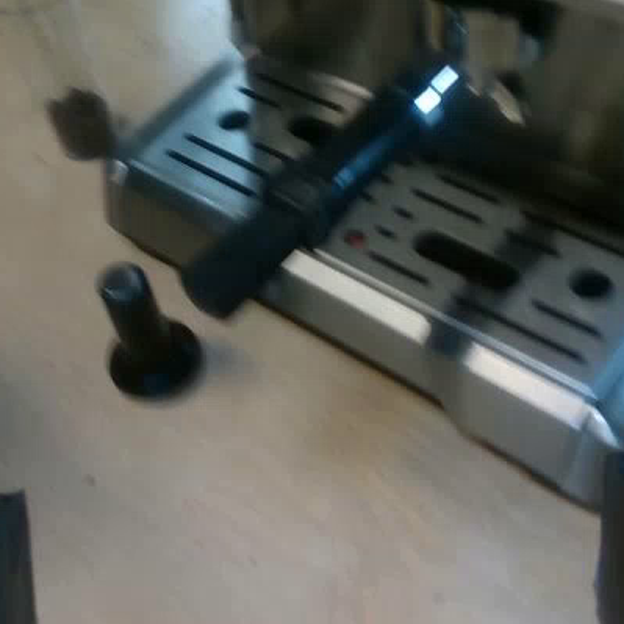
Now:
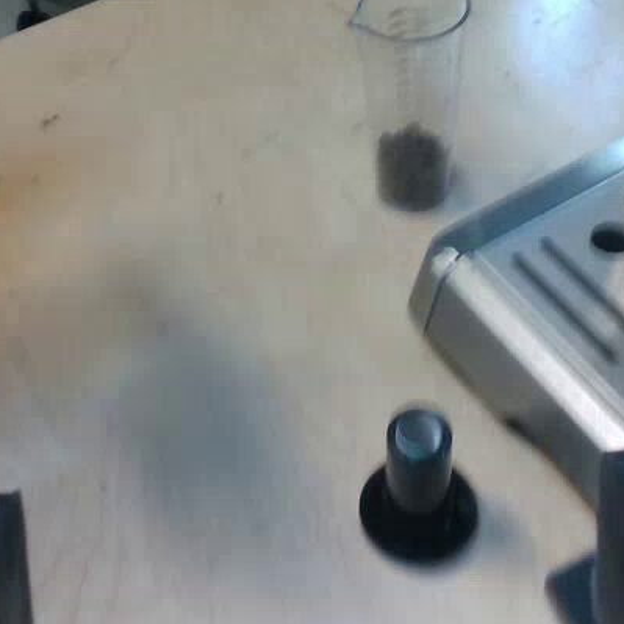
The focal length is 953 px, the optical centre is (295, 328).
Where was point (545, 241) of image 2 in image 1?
[185, 135]
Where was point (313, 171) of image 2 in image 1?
[5, 151]
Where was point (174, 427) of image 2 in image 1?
out of view
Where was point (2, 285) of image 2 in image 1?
out of view
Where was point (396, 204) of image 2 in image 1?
[79, 155]
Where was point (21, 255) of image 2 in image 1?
out of view
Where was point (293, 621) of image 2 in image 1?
[78, 467]
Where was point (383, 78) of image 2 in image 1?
[26, 49]
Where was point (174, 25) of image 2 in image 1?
out of view
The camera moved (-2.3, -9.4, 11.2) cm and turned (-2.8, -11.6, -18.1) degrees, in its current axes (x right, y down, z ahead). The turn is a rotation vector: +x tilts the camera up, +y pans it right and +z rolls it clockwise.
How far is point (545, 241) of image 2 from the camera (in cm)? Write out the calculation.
In image 1: (185, 135)
Lens distortion: small
With the camera's turn undone = (185, 135) rotated by (2.8, 11.6, 18.1) degrees = (449, 91)
Parallax in y = 91 - 241 = -150 px
Pixels from centre = 91 - 328 = -237 px
Depth = (focal length * move down - pixels from centre * move ahead) / parallax = (953 * (-9.4) - (-237) * 11.2) / (-150) = (-8958.2 - (-2654.4)) / (-150) = -6303.8 / (-150) = 42.0 cm
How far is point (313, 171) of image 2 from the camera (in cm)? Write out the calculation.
In image 1: (5, 151)
Lens distortion: small
With the camera's turn undone = (5, 151) rotated by (2.8, 11.6, 18.1) degrees = (275, 60)
Parallax in y = 60 - 171 = -111 px
Pixels from centre = 60 - 328 = -268 px
Depth = (focal length * move down - pixels from centre * move ahead) / parallax = (953 * (-9.4) - (-268) * 11.2) / (-111) = (-8958.2 - (-3001.6)) / (-111) = -5956.6 / (-111) = 53.7 cm
